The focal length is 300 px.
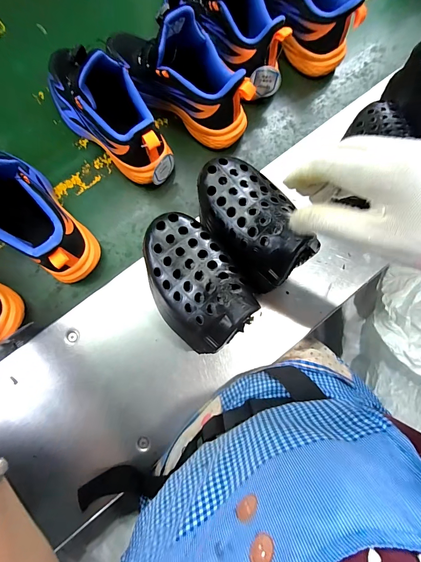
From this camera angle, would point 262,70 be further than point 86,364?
Yes

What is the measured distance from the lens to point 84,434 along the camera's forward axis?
0.398m

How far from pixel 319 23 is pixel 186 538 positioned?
0.665 metres

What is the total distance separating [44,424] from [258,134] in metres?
0.553

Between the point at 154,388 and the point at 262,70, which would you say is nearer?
the point at 154,388

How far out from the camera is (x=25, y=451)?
38.5cm

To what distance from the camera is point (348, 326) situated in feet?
2.220

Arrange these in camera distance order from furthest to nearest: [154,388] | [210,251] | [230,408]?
[154,388]
[230,408]
[210,251]

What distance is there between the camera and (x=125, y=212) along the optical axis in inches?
18.95

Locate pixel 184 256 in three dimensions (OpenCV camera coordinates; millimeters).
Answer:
(-26, -25, 295)

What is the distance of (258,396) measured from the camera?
1.210ft

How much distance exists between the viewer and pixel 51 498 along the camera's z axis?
1.240ft

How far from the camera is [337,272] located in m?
0.447

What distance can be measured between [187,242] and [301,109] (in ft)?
1.307

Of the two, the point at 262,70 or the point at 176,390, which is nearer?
the point at 176,390

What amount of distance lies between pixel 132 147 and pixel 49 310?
0.271 meters

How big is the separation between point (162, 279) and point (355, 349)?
0.559m

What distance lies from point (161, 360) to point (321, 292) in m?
0.254

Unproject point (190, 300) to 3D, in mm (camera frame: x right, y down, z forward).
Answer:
(-20, 19, 292)

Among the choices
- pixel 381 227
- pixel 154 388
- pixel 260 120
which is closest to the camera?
pixel 381 227

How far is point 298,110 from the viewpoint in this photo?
0.529 m

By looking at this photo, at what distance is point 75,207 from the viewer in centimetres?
48.0

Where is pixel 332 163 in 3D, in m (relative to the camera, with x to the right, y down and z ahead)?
(0.080, -0.077, 0.196)
